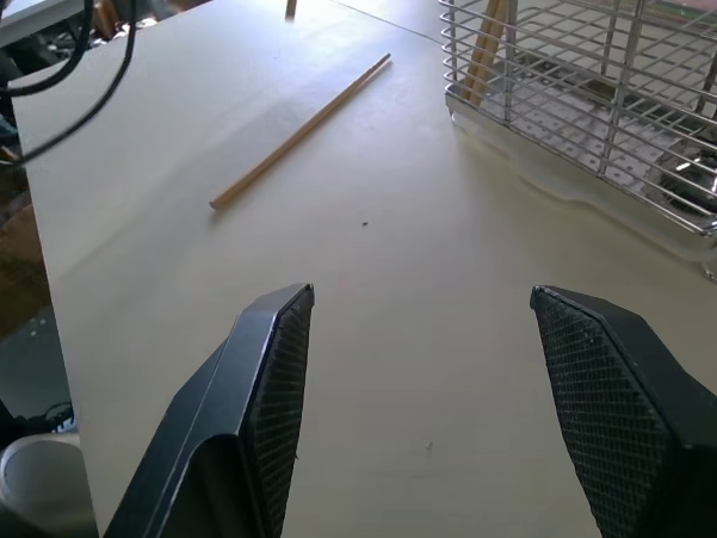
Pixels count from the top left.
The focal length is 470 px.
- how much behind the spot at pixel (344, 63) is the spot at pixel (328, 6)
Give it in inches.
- about 4.7 in
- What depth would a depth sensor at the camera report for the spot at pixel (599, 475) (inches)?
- about 2.9 in
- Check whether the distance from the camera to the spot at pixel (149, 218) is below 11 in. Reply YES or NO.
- NO
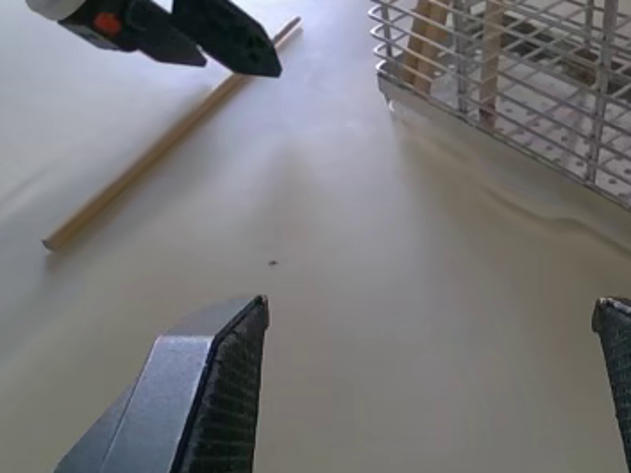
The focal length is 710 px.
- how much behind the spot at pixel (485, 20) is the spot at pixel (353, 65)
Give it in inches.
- about 4.3 in
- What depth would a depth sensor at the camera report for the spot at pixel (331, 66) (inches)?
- about 17.1 in
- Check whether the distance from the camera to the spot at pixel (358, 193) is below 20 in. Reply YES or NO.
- YES
